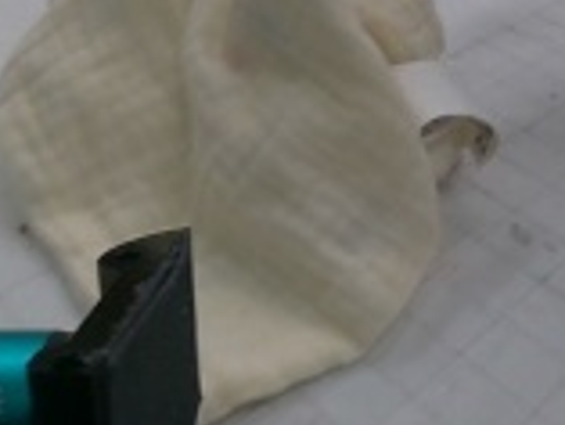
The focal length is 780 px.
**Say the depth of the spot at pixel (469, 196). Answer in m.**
Its depth is about 0.249 m.

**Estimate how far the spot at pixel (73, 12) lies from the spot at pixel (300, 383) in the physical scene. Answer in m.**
Roughly 0.120 m in a straight line.

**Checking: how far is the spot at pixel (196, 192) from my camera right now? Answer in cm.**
Estimated at 21.3 cm.

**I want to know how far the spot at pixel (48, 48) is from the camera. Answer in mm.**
That's 224 mm.

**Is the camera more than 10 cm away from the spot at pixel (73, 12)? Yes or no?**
yes

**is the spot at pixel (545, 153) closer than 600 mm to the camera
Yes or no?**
yes

